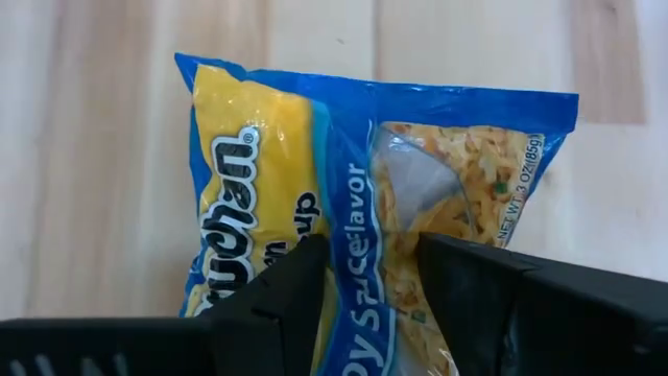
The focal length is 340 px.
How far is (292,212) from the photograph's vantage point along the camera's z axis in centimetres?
9.6

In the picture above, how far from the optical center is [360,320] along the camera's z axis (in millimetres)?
99

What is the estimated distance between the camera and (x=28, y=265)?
4.15 inches

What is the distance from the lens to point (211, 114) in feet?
0.31

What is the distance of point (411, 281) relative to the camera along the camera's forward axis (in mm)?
101

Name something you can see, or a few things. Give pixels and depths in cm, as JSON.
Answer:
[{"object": "packet", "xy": [312, 146], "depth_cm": 9.5}]

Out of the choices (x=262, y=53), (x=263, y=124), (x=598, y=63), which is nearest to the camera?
(x=263, y=124)

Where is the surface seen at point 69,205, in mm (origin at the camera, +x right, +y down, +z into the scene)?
(-87, 5, 108)

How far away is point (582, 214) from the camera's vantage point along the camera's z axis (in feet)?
0.44

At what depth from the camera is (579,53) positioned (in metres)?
0.14

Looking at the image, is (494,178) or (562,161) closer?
(494,178)

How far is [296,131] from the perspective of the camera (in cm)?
9.4

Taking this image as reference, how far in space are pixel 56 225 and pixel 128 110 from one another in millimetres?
43

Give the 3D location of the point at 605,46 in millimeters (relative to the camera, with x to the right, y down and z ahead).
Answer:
(113, -61, 140)

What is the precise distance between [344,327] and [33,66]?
12.9cm

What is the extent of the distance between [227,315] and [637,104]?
0.581 feet

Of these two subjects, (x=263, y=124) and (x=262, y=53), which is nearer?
(x=263, y=124)
